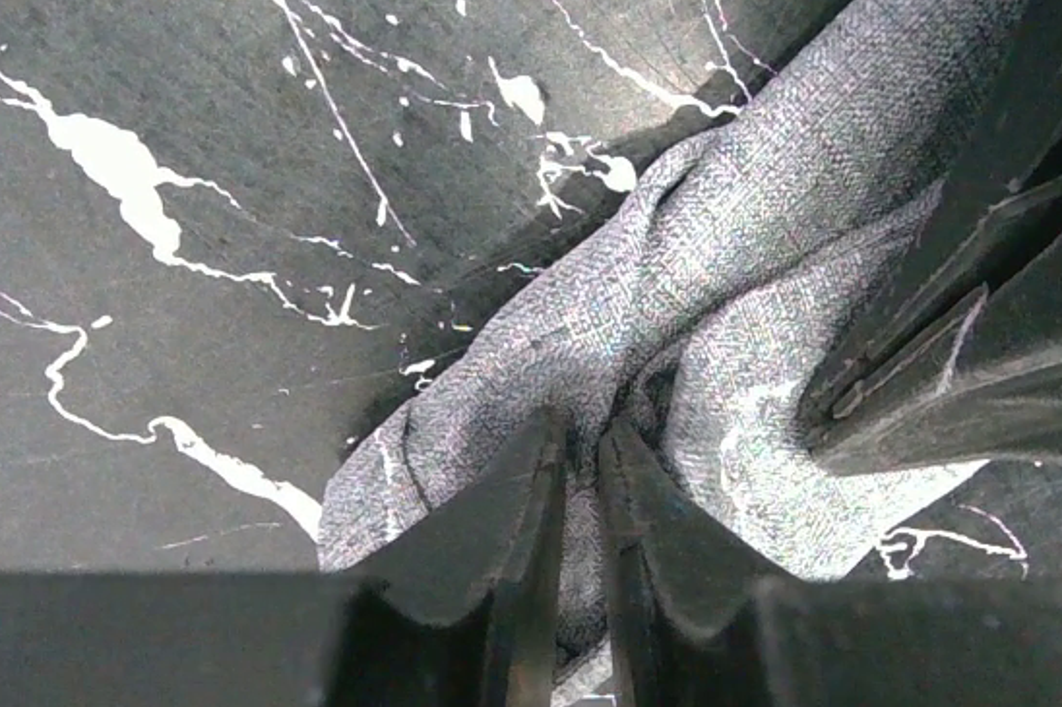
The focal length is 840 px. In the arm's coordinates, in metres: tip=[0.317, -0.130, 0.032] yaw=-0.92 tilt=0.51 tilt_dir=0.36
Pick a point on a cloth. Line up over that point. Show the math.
Cloth: at (677, 324)
Going straight down, the gripper lands at: (578, 427)
Error right in the picture ~ 0.018 m
Error up in the picture ~ 0.018 m
Picture right, in the arm's axes = (cos(yaw), sin(yaw)) = (cos(-0.92), sin(-0.92)) = (0.606, -0.796)
Picture up, in the arm's axes = (-sin(yaw), cos(yaw)) = (0.796, 0.606)
Move = error right * picture right + error up * picture up = 0.018 * (0.606, -0.796) + 0.018 * (0.796, 0.606) = (0.025, -0.003) m
Goal = tip + move = (0.317, -0.130) + (0.025, -0.003) = (0.342, -0.133) m
Distance to move = sqrt(0.025**2 + (-0.003)**2) = 0.025 m
Lined up before the move (within 0.02 m)? 0.025 >= 0.02, so no
